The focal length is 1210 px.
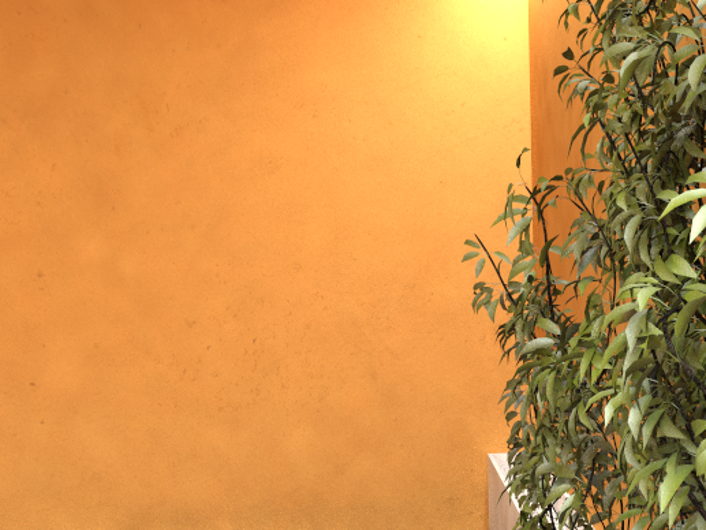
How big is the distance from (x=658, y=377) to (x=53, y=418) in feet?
15.7

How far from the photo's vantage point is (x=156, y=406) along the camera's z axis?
6.06 m

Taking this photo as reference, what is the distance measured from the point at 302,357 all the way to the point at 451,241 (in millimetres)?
930

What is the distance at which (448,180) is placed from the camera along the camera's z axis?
601 centimetres

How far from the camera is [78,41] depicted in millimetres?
5984

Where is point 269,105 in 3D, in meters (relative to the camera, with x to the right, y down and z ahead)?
(-0.41, -0.78, 5.99)

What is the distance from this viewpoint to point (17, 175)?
19.7 ft

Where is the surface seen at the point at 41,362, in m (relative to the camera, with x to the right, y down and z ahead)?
(-1.49, 0.46, 6.05)

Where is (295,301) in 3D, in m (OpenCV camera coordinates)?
(-0.28, 0.18, 6.04)

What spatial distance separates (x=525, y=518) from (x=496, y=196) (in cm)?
351

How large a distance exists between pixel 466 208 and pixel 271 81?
3.77 feet

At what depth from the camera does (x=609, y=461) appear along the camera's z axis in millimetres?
2984

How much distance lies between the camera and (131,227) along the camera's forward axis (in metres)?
6.02

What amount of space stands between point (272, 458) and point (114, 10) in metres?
2.32

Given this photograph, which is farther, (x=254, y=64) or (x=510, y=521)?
(x=254, y=64)

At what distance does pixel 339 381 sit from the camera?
238 inches

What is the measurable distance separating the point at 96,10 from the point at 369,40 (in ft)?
4.35

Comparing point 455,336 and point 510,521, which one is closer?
point 510,521

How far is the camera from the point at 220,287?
6035mm

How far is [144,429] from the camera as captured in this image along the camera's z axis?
6.07 metres
